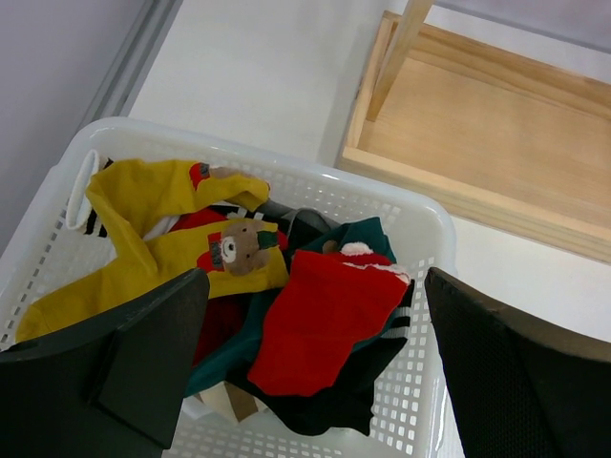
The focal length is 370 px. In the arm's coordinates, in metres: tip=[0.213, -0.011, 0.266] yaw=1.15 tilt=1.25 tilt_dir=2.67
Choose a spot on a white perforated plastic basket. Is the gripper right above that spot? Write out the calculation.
White perforated plastic basket: pixel (45, 257)
Spot straight below the gripper: (290, 319)
Gap right in the image: about -0.197 m
Gap up in the image: about 0.052 m
Image right, in the arm's axes = (cos(yaw), sin(yaw)) = (cos(1.15), sin(1.15)) = (0.408, 0.913)
Image up, in the arm's axes = (-sin(yaw), cos(yaw)) = (-0.913, 0.408)
Move = gap right * image right + gap up * image up = -0.197 * (0.408, 0.913) + 0.052 * (-0.913, 0.408) = (-0.128, -0.159) m
New position = tip + move = (0.213, -0.011) + (-0.128, -0.159) = (0.085, -0.170) m
Length of the move = sqrt((-0.128)^2 + (-0.159)^2) = 0.204 m
Lined up (within 0.02 m)? 0.204 >= 0.02, so no
